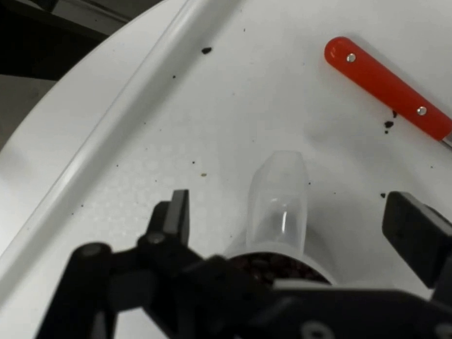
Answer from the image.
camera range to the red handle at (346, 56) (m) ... 0.21
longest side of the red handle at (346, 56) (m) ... 0.09
